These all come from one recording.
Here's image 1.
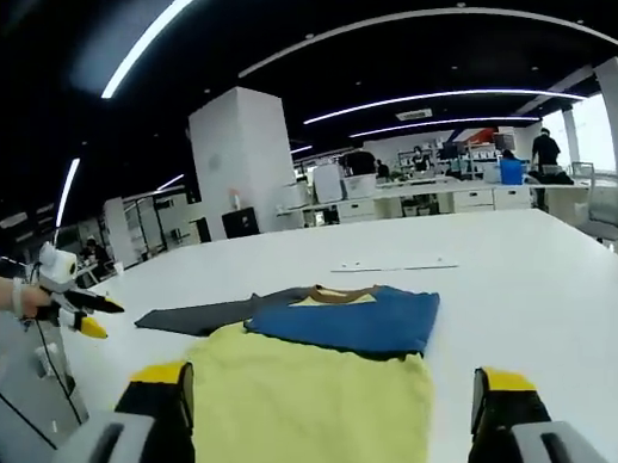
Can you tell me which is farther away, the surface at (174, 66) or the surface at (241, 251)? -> the surface at (174, 66)
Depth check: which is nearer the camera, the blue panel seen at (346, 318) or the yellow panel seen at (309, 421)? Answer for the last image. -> the yellow panel
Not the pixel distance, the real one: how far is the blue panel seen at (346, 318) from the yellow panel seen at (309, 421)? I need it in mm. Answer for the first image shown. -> approx. 184 millimeters
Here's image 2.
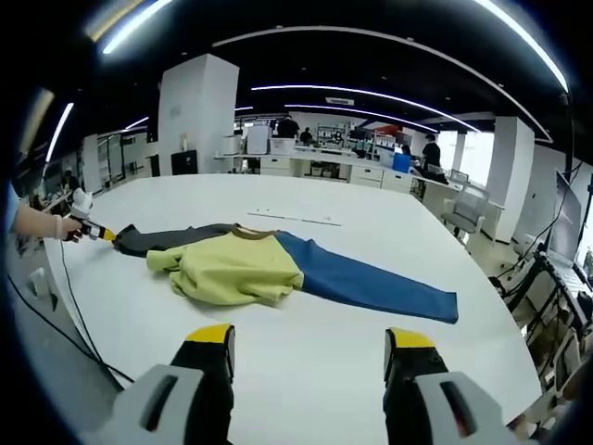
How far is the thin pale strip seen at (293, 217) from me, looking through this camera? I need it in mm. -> approx. 590 millimeters
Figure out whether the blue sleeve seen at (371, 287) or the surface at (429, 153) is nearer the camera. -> the blue sleeve seen at (371, 287)
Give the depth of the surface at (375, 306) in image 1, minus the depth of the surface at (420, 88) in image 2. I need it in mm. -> -2473 millimeters
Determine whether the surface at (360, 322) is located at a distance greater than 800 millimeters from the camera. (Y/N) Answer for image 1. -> N
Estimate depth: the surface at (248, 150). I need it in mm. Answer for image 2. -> approx. 2328 millimeters
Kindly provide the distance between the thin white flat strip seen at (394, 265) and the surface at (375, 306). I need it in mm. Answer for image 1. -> approx. 195 millimeters
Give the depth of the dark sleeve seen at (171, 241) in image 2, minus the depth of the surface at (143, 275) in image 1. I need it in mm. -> -653 millimeters
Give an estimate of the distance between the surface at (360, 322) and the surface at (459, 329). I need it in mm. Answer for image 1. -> approx. 138 millimeters
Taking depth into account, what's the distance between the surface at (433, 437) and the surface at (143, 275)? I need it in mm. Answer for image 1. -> approx. 1325 millimeters
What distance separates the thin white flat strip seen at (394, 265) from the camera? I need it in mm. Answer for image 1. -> approx. 534 millimeters
